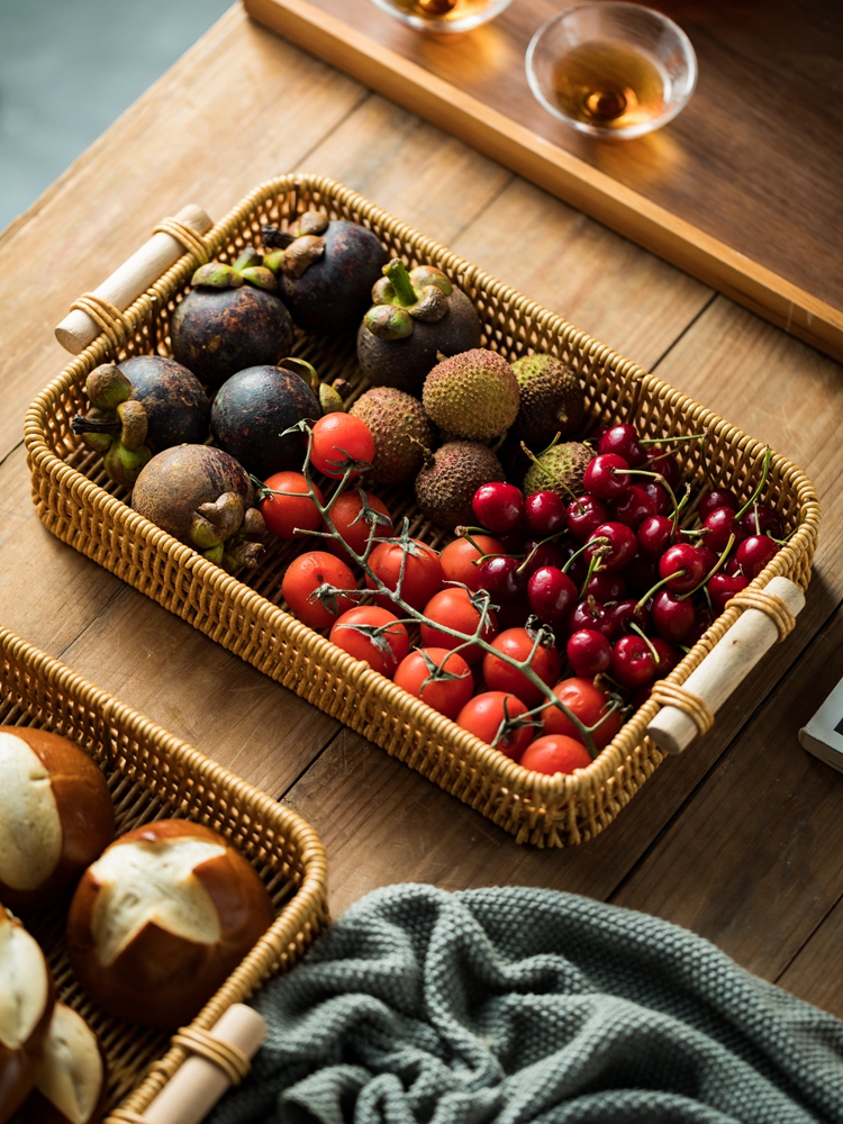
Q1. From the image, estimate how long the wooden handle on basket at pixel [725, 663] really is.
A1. 9.1 centimeters

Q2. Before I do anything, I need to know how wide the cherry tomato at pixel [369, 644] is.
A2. 3.4 centimeters

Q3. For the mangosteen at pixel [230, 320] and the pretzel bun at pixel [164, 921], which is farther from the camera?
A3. The mangosteen

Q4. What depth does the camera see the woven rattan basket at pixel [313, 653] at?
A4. 79.3 centimeters

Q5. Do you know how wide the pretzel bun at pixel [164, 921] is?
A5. 8.2 centimeters

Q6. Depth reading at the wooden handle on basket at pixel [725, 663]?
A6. 77.3 centimeters

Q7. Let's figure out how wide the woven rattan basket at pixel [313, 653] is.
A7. 21.1 centimeters

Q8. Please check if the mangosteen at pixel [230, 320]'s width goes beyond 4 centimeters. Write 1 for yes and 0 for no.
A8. 1

